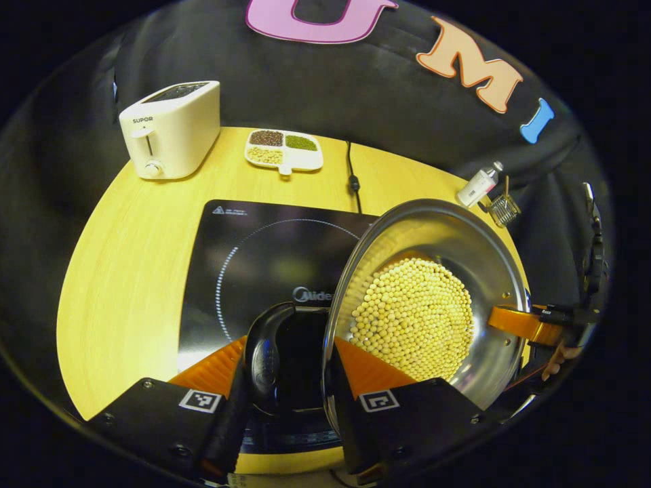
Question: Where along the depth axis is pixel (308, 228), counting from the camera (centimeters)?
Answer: It's about 25.1 cm away.

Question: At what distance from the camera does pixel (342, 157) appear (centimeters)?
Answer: Roughly 44.7 cm.

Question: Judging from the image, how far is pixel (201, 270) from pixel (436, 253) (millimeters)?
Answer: It comes to 254 mm.

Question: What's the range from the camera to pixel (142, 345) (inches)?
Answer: Approximately 5.8 in.

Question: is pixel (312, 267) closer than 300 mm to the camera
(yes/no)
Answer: yes

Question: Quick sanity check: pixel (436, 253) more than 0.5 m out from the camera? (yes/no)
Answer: no

